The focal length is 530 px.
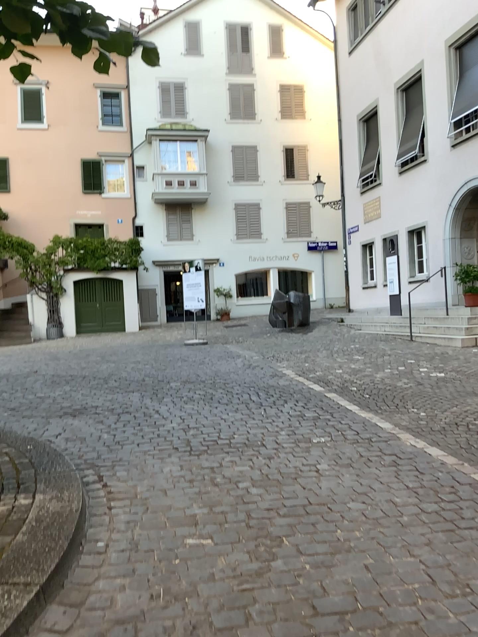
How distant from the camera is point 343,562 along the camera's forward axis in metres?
2.60

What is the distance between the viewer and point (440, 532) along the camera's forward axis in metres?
2.96

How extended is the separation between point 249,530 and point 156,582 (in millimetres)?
682

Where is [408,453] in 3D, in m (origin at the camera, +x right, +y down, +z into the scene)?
(1.40, 1.16, 4.34)

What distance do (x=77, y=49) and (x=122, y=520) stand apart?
2711mm

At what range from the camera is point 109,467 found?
3.94 metres

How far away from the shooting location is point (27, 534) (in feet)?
8.70

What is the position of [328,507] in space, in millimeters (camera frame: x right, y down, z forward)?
(558, 1206, 3254)

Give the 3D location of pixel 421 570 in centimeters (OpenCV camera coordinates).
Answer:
(88, 125, 256)

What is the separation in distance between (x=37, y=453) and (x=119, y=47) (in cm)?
292

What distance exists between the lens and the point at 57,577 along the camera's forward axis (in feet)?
7.82

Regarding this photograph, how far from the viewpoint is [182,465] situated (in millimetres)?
4016

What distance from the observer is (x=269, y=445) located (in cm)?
452

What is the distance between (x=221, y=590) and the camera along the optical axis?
7.73 feet

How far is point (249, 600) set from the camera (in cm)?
229
